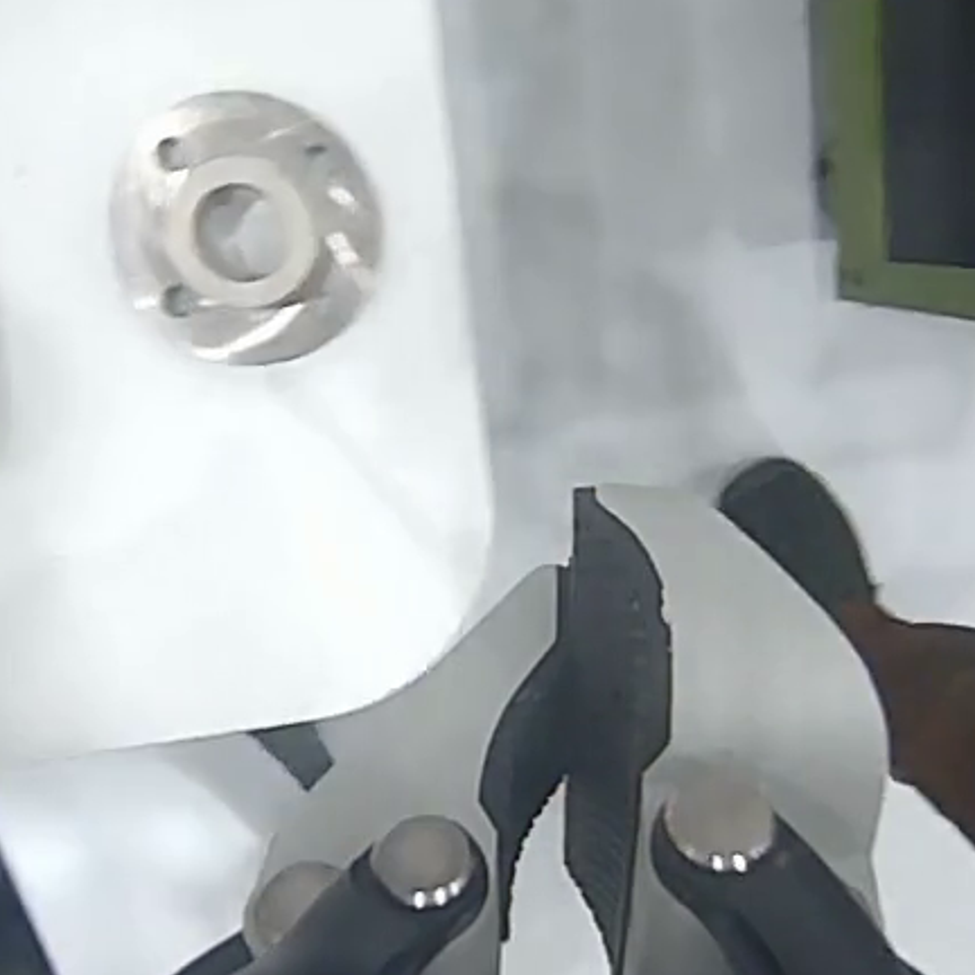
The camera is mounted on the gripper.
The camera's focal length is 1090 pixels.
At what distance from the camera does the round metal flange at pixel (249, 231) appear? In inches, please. 9.2 inches
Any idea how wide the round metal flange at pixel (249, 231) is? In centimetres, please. 5.6 centimetres
